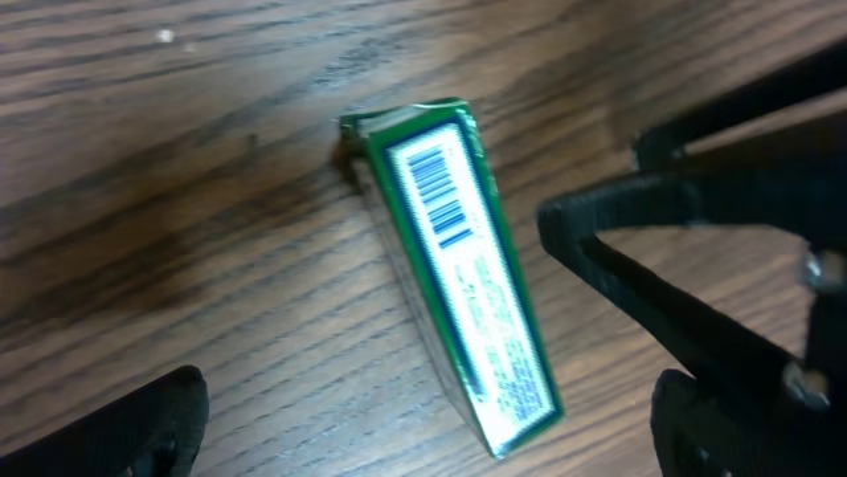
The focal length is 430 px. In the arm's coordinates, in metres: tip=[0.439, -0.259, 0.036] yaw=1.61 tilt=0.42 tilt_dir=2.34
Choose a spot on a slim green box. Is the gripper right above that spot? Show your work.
Slim green box: at (413, 145)
Where the gripper would land: (380, 325)
Error right in the image ≈ 0.001 m
Error up in the image ≈ 0.053 m
Image right, in the arm's axes = (cos(yaw), sin(yaw)) = (cos(1.61), sin(1.61)) = (-0.039, 0.999)
Image up, in the arm's axes = (-sin(yaw), cos(yaw)) = (-0.999, -0.039)
Move = error right * image right + error up * image up = 0.001 * (-0.039, 0.999) + 0.053 * (-0.999, -0.039) = (-0.053, -0.001) m
New position = tip + move = (0.439, -0.259) + (-0.053, -0.001) = (0.386, -0.260) m
Length of the move = sqrt((-0.053)^2 + (-0.001)^2) = 0.053 m
Lined up (within 0.02 m)? 0.053 >= 0.02, so no
